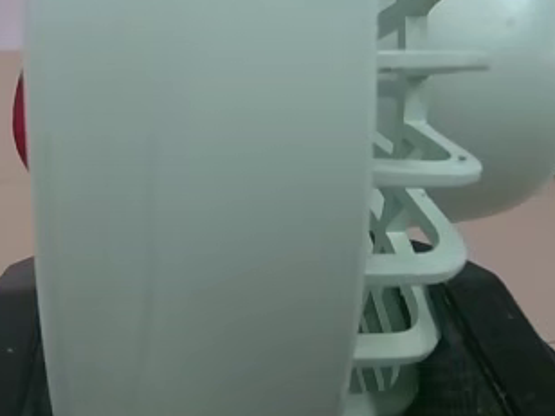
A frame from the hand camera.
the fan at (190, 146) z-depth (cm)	6
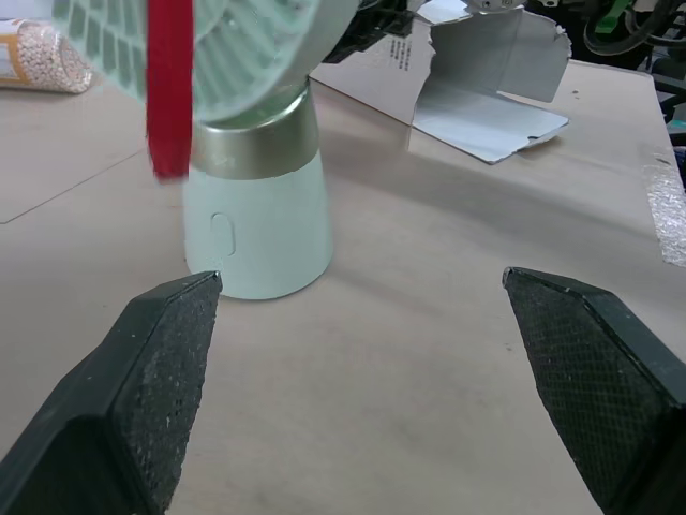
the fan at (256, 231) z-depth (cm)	19
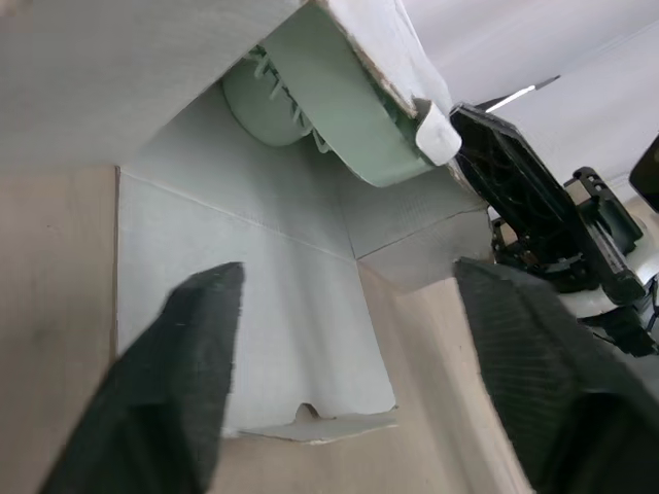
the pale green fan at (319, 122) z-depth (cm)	14
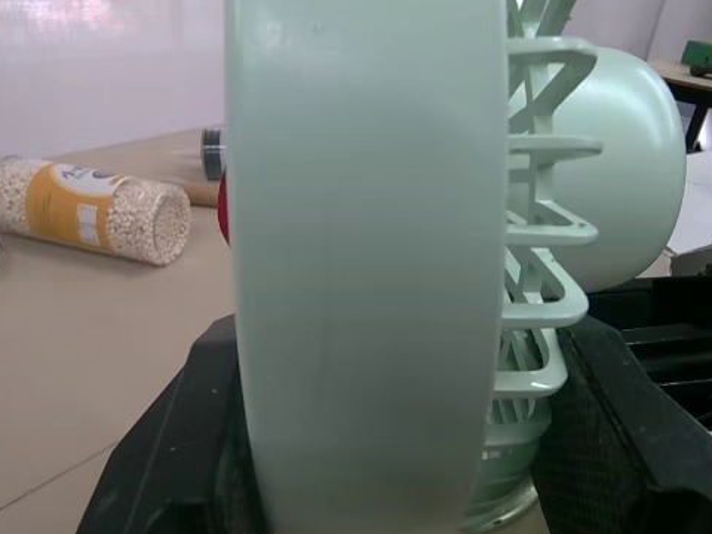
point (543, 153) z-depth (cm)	7
